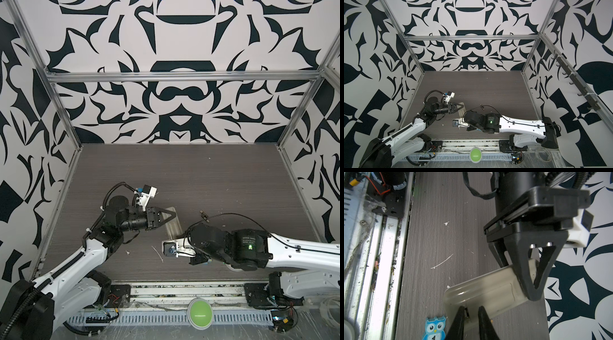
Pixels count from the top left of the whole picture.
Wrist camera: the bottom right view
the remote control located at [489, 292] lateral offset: right by 2cm
